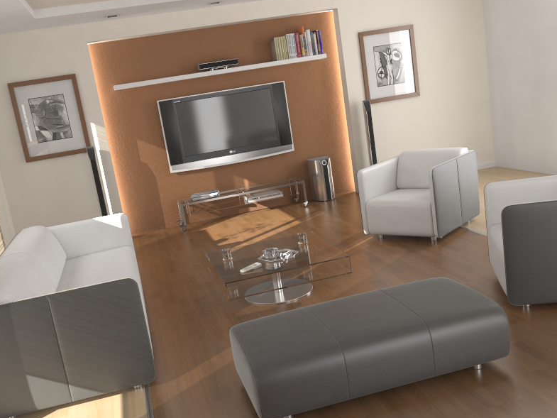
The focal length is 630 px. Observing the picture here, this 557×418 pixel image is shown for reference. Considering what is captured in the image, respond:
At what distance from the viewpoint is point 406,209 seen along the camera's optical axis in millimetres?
5487

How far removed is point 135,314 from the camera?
3347 mm

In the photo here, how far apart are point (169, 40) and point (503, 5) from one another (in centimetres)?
409

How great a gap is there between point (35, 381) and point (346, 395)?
1638 mm

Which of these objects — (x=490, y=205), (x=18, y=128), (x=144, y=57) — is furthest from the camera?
(x=144, y=57)

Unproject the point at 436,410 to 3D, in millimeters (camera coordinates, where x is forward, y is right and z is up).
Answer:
(2826, 714, -909)

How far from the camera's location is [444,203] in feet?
17.8

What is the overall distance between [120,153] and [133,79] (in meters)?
0.90

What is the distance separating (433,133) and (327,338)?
5.90 m

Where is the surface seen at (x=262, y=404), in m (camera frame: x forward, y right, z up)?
(2.78, -0.07, -0.87)

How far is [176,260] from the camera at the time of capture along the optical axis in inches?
244

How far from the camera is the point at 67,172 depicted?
7.24m

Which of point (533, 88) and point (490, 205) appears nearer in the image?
point (490, 205)

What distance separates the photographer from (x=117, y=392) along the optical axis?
3.49 metres

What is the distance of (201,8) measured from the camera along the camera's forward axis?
24.1ft

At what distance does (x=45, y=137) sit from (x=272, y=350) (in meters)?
5.18

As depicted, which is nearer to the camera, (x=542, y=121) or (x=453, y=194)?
(x=453, y=194)

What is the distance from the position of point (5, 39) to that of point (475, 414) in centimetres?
628

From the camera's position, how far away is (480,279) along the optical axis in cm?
439

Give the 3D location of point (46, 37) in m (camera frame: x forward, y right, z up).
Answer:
(6.98, -2.57, 1.90)

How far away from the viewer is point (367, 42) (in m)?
7.92

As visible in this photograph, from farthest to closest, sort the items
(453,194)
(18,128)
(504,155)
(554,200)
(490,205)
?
1. (504,155)
2. (18,128)
3. (453,194)
4. (490,205)
5. (554,200)

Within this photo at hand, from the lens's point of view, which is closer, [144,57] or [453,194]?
[453,194]
